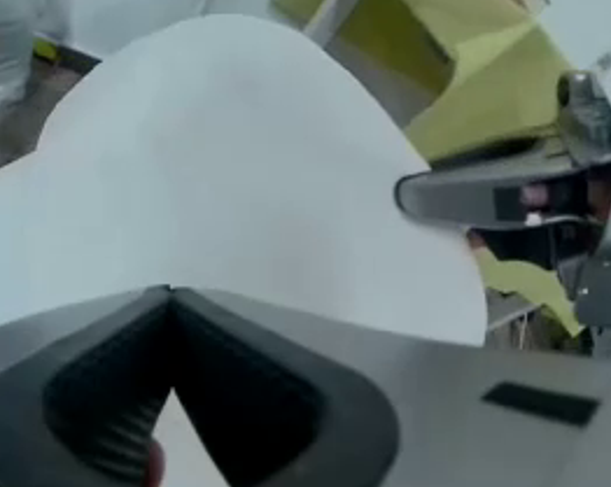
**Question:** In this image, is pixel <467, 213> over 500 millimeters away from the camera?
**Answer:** no

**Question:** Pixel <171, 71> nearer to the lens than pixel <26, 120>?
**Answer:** yes

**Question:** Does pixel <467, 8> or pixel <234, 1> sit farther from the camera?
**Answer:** pixel <234, 1>

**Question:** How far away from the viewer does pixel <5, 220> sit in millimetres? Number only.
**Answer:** 229

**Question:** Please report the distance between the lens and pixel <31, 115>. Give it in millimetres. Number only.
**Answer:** 705

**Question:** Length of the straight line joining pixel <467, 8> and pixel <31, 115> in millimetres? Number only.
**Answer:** 989

